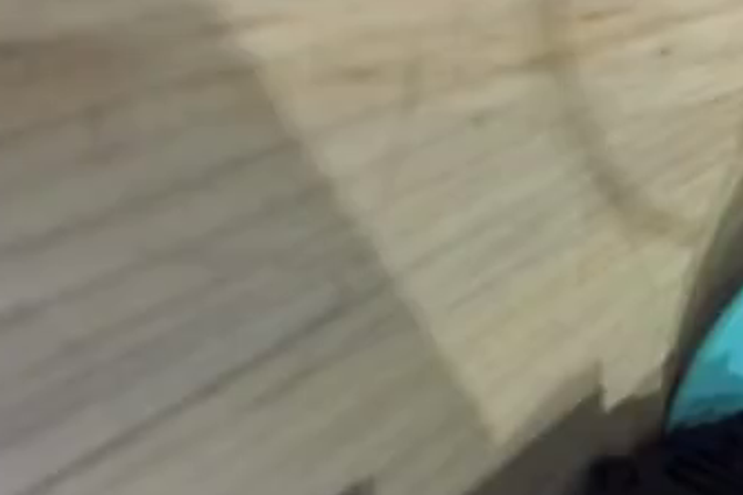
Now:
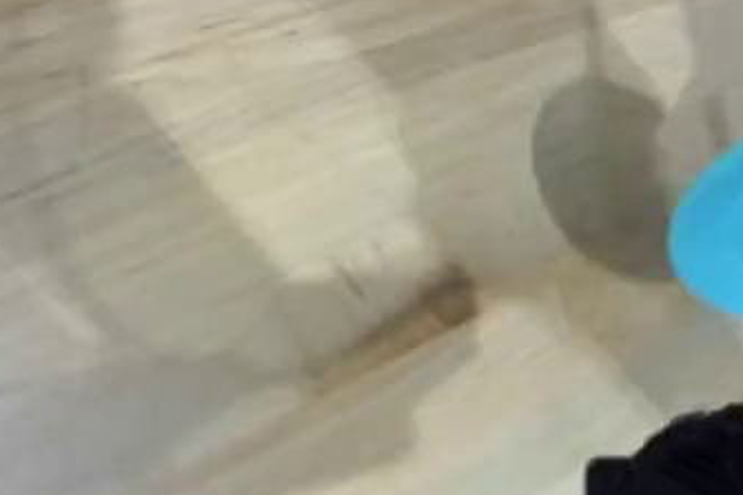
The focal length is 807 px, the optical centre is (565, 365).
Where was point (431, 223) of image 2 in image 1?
hidden
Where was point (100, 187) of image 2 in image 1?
[378, 355]
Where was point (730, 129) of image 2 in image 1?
out of view
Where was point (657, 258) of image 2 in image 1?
out of view
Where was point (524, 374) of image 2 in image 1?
out of view
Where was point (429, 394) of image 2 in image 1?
out of view
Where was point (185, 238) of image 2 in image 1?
[464, 444]
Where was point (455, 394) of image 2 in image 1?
out of view
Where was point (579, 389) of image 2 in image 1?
out of view
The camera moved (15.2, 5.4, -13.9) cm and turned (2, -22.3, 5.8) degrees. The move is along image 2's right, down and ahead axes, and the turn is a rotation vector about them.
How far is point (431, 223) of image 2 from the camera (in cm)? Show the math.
Same point in image 1: hidden, so can't triangulate
Depth by eye ≈ 30.5 cm
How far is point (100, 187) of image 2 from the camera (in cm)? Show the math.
Same point in image 1: (378, 355)
Lens distortion: small
Corrected for the turn = (378, 355) rotated by (-2, 22.3, -5.8) degrees = (697, 386)
Shift in x = 697 - 100 = 597 px
Pixels from centre = 697 - 565 = 132 px
Depth = (focal length * move right - pixels from centre * move ahead) / shift = (807 * 15.2 - 132 * (-13.9)) / 597 = (12266.4 - (-1834.8)) / 597 = 14101.2 / 597 = 23.6 cm
